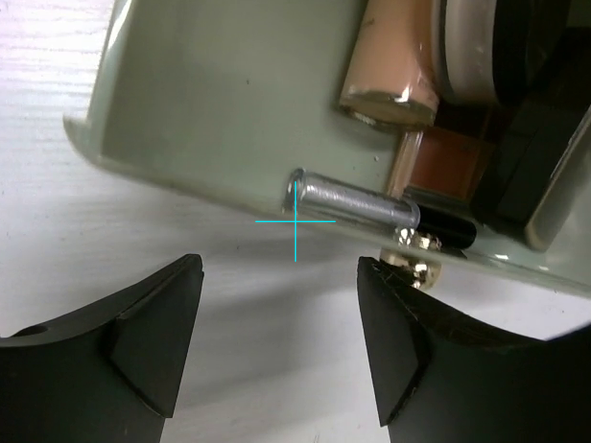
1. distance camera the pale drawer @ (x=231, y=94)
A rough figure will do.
Approx. 15 centimetres
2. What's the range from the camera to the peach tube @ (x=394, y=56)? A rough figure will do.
Approx. 12 centimetres
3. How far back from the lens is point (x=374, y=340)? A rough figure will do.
Approx. 12 centimetres
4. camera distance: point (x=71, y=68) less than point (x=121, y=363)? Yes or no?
No
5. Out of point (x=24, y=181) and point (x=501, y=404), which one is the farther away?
Point (x=24, y=181)
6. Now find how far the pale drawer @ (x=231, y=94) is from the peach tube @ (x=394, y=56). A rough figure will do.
Approx. 7 centimetres
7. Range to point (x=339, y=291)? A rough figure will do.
Approx. 19 centimetres
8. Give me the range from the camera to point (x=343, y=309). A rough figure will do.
Approx. 19 centimetres
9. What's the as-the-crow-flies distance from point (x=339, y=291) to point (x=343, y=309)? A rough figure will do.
Approx. 1 centimetre
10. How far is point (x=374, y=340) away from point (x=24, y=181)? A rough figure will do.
Approx. 14 centimetres
